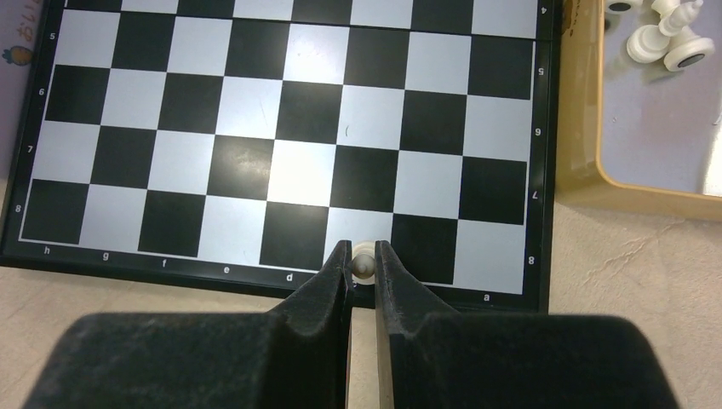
**Question:** At what distance from the camera does the spot at pixel <487, 73> appear?
1: 18.6 centimetres 2: 12.2 centimetres 3: 8.0 centimetres
**Answer:** 1

**Question:** In this picture, how far from the camera is the spot at pixel <509, 238>?
1: 36.4 centimetres 2: 17.7 centimetres
**Answer:** 2

**Question:** What's the depth to the spot at pixel <483, 276>?
1: 11.0 centimetres 2: 6.9 centimetres 3: 17.6 centimetres 4: 4.3 centimetres
**Answer:** 3

**Question:** Can you tell if the spot at pixel <198, 250> is more than 40 centimetres away from the camera?
1: Yes 2: No
**Answer:** 2

